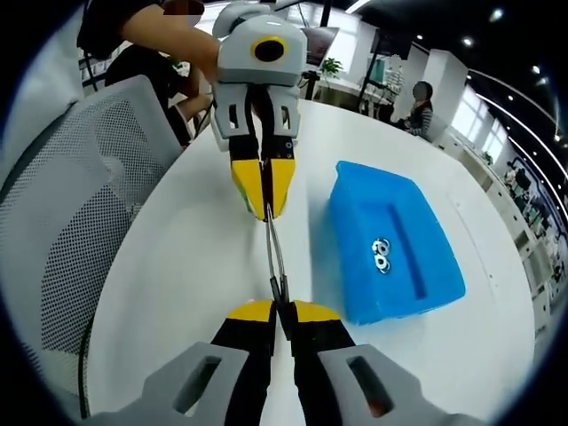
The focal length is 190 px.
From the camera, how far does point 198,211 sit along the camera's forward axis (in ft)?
0.610

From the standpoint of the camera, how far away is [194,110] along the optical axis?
77.9 centimetres

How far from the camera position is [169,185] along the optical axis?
0.206m

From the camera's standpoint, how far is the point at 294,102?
15.4 centimetres

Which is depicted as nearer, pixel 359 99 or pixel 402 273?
pixel 402 273

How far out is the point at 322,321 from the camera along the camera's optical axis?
81mm

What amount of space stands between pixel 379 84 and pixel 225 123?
1.879 m

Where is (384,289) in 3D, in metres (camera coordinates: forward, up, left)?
(0.156, -0.072, -0.097)

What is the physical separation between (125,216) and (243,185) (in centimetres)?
19.4

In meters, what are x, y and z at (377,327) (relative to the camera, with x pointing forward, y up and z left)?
(0.131, -0.100, -0.082)

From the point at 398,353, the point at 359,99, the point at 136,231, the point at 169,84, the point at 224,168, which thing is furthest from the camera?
the point at 359,99

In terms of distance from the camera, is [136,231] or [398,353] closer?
[398,353]

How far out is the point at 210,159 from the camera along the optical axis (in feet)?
0.833

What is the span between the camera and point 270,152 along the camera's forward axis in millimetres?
142

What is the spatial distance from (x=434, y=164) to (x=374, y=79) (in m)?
1.420

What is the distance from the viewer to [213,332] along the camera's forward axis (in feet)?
0.370

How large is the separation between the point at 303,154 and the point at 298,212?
0.134 metres
